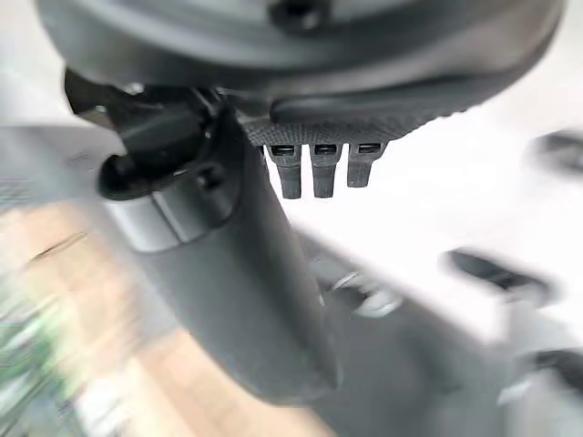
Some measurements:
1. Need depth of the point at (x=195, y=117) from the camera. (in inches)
about 2.4 in
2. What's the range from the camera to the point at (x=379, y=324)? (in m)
about 0.626 m
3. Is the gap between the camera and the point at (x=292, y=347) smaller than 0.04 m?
no
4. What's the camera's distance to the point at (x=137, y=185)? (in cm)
about 6.2 cm
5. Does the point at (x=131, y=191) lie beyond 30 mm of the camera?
yes
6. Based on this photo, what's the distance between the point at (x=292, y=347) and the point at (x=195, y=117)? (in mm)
about 70 mm
